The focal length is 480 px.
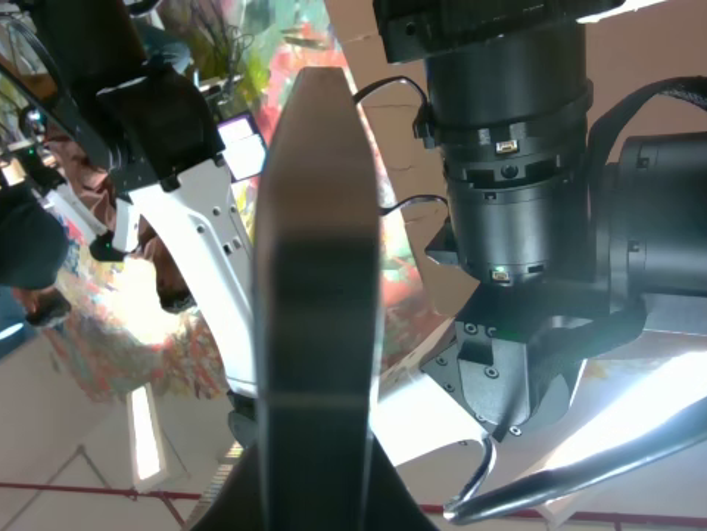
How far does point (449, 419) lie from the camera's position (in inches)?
10.96

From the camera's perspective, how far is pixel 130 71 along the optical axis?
1.035 feet

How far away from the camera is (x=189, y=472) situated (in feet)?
11.074

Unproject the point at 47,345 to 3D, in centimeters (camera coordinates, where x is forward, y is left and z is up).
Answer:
(376.6, 254.0, -66.8)

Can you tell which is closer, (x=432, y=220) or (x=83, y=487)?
(x=432, y=220)

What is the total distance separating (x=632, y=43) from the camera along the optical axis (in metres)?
0.665

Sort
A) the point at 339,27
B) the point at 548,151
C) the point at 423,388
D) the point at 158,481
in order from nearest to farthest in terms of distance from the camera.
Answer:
the point at 548,151 → the point at 423,388 → the point at 339,27 → the point at 158,481

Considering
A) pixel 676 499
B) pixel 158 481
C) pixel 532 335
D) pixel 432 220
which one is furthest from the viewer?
pixel 158 481

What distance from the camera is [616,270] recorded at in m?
0.186

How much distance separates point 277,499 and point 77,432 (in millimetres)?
4606

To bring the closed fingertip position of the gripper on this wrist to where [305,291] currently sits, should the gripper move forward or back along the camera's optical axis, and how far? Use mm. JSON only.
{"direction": "back", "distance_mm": 46}

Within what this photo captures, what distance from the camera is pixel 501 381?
21.4 cm

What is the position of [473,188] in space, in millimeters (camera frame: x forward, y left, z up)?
(192, -47, 30)

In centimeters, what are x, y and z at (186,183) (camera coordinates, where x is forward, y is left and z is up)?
(32.2, 11.6, 5.6)

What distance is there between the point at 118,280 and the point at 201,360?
30.69 inches

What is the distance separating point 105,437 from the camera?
362.0 centimetres

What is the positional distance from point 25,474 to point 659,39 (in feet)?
14.599

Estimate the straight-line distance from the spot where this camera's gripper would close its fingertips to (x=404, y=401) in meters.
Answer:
0.207

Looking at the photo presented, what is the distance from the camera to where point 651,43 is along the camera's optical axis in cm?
65.8

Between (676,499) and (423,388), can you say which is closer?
(423,388)

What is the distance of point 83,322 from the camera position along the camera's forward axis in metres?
3.465

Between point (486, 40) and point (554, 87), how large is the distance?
3.1 cm

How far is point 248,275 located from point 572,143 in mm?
245

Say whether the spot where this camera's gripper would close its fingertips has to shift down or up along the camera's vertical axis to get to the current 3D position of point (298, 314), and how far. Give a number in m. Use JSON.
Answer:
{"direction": "up", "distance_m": 0.029}

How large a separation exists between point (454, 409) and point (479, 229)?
0.118m

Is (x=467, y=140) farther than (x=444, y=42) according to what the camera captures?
Yes

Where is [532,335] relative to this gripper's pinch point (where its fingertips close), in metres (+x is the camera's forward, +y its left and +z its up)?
(0.108, -0.081, 0.005)
